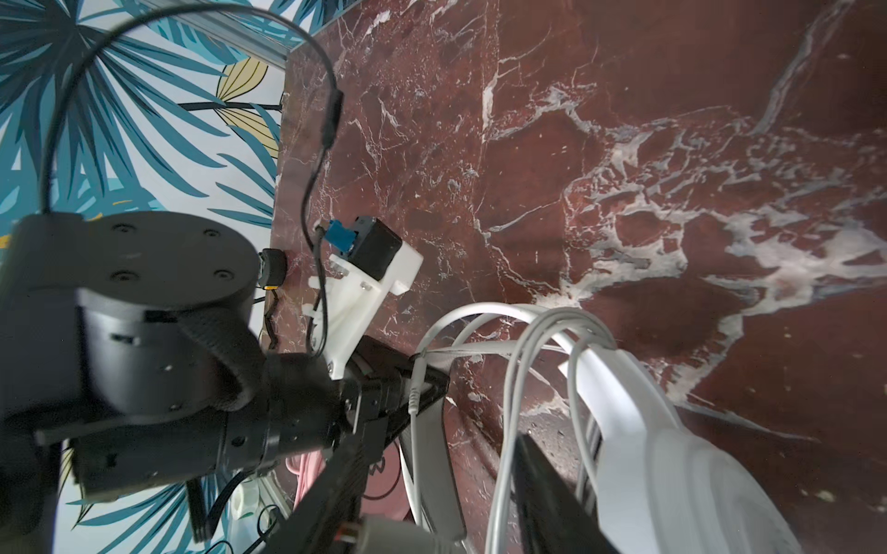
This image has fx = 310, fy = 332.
how far r the fingers from the white headphones located at (x=638, y=431)
Report lengths in mm.
My estimate: 83 millimetres.

